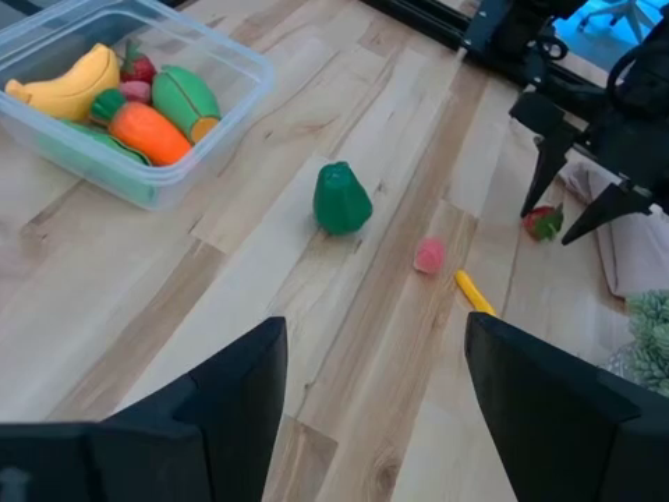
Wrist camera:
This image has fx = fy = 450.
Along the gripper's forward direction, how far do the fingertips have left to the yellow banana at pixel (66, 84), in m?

0.273 m.

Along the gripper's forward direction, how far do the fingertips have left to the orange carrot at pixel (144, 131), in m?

0.262 m.

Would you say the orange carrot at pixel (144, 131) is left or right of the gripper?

Left.

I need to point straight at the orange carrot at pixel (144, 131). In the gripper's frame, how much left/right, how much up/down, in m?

0.157 m to the left, 0.027 m up.

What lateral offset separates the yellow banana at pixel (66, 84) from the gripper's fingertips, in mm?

217 mm to the left.

